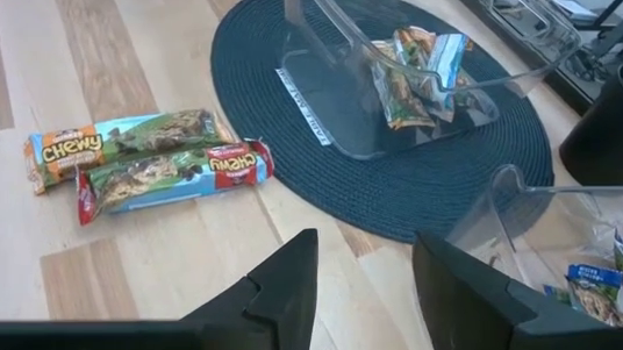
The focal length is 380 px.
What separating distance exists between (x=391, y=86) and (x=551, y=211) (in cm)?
22.4

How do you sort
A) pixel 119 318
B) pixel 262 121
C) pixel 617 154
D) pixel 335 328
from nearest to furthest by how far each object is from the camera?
pixel 119 318
pixel 335 328
pixel 262 121
pixel 617 154

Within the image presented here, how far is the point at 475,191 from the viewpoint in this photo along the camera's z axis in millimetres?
339

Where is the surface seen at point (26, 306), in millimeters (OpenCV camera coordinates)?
(-149, 69, 202)

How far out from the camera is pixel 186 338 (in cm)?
3.6

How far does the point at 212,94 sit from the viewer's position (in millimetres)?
329

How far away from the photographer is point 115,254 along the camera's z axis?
230 millimetres

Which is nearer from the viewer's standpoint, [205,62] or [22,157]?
[22,157]

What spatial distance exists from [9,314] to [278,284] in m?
0.201

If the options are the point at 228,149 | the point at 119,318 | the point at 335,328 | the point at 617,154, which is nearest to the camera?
the point at 119,318

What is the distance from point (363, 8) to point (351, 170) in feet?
0.893

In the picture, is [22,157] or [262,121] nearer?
[22,157]

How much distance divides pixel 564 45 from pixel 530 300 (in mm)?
401

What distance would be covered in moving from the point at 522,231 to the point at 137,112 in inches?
13.26

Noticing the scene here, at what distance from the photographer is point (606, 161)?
0.363 metres

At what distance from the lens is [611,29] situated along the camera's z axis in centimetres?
280.1

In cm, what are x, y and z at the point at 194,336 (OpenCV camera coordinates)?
(-1.1, 1.5, 3.5)

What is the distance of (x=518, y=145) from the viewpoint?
0.400 metres

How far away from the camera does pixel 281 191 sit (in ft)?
0.941

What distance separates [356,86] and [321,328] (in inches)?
6.59

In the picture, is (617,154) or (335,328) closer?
(335,328)

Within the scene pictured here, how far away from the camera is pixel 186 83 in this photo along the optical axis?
329 millimetres

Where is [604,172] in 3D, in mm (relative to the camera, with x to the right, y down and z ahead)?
(301, -2, 369)
